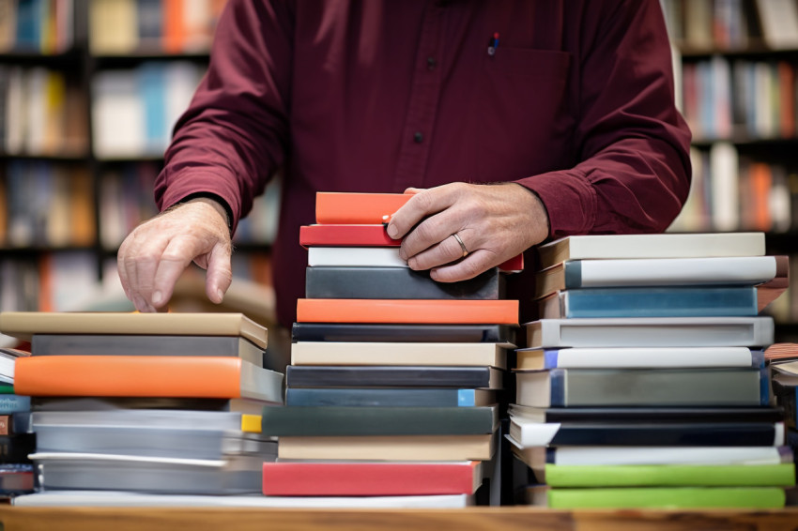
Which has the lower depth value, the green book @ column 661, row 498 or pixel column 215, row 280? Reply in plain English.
The green book @ column 661, row 498, it seems.
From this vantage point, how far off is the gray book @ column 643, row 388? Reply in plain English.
103.3 cm from the camera.
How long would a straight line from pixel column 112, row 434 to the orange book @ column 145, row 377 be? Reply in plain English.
About 6.7 cm apart.
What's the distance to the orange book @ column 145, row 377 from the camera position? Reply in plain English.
Approximately 103.0 cm.
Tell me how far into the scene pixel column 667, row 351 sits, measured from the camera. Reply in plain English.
It's 103.6 cm away.
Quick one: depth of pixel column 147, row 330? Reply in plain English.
104.4 cm or so.
